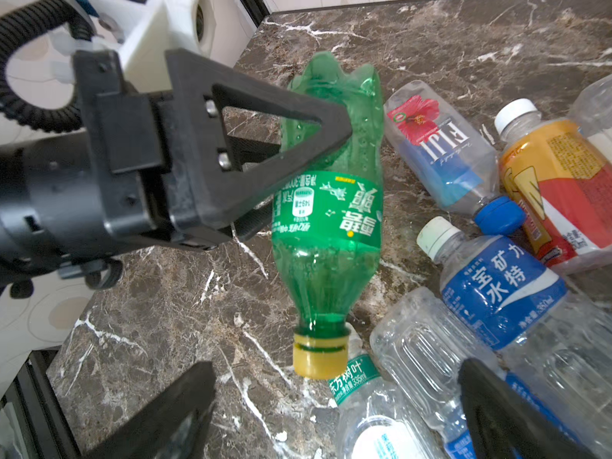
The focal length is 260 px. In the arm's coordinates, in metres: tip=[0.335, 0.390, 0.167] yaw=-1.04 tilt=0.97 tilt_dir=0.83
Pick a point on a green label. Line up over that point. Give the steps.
Green label: pixel (357, 378)
Where the gripper would land: (390, 364)
Error right in the picture ≈ -0.028 m
Error up in the picture ≈ -0.009 m
Picture right, in the arm's axes = (cos(yaw), sin(yaw)) = (cos(-1.04), sin(-1.04)) = (0.506, -0.862)
Picture up, in the arm's axes = (-sin(yaw), cos(yaw)) = (0.862, 0.506)
Move = error right × picture right + error up × picture up = -0.028 × (0.506, -0.862) + (-0.009) × (0.862, 0.506) = (-0.022, 0.020) m
Goal = tip + move = (0.335, 0.390) + (-0.022, 0.020) = (0.313, 0.410) m
Distance to move = √((-0.022)² + 0.020²) = 0.030 m
Lined up already (within 0.02 m)? 0.030 ≥ 0.02, so no
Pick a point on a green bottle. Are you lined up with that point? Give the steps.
Green bottle: pixel (328, 222)
Where the gripper would land: (390, 364)
Error right in the picture ≈ -0.004 m
Error up in the picture ≈ 0.059 m
Picture right, in the arm's axes = (cos(yaw), sin(yaw)) = (cos(-1.04), sin(-1.04)) = (0.506, -0.862)
Picture up, in the arm's axes = (-sin(yaw), cos(yaw)) = (0.862, 0.506)
Move = error right × picture right + error up × picture up = -0.004 × (0.506, -0.862) + 0.059 × (0.862, 0.506) = (0.049, 0.033) m
Goal = tip + move = (0.335, 0.390) + (0.049, 0.033) = (0.384, 0.423) m
Distance to move = √(0.049² + 0.033²) = 0.059 m
Lined up (within 0.02 m)? 0.059 ≥ 0.02, so no
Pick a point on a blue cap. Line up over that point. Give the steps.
Blue cap: pixel (500, 216)
Where the gripper would land: (390, 364)
Error right in the picture ≈ 0.089 m
Error up in the picture ≈ 0.093 m
Picture right, in the arm's axes = (cos(yaw), sin(yaw)) = (cos(-1.04), sin(-1.04)) = (0.506, -0.862)
Picture up, in the arm's axes = (-sin(yaw), cos(yaw)) = (0.862, 0.506)
Move = error right × picture right + error up × picture up = 0.089 × (0.506, -0.862) + 0.093 × (0.862, 0.506) = (0.125, -0.030) m
Goal = tip + move = (0.335, 0.390) + (0.125, -0.030) = (0.460, 0.360) m
Distance to move = √(0.125² + (-0.030)²) = 0.129 m
Lined up already (within 0.02 m)? 0.129 ≥ 0.02, so no
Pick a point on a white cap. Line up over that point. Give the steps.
White cap: pixel (515, 114)
Where the gripper would land: (390, 364)
Error right in the picture ≈ 0.120 m
Error up in the picture ≈ 0.174 m
Picture right, in the arm's axes = (cos(yaw), sin(yaw)) = (cos(-1.04), sin(-1.04)) = (0.506, -0.862)
Picture up, in the arm's axes = (-sin(yaw), cos(yaw)) = (0.862, 0.506)
Move = error right × picture right + error up × picture up = 0.120 × (0.506, -0.862) + 0.174 × (0.862, 0.506) = (0.211, -0.015) m
Goal = tip + move = (0.335, 0.390) + (0.211, -0.015) = (0.546, 0.375) m
Distance to move = √(0.211² + (-0.015)²) = 0.212 m
Lined up already (within 0.02 m)? 0.212 ≥ 0.02, so no
